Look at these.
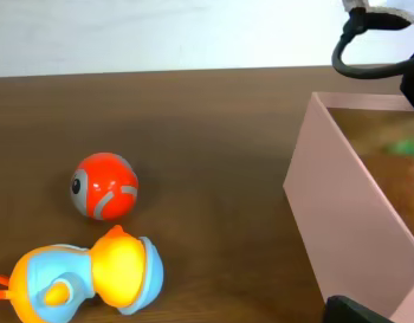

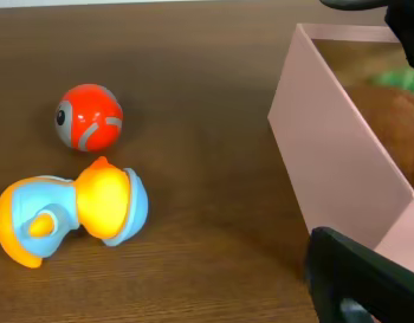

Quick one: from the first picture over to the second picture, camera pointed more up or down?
down
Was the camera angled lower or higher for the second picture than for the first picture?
lower
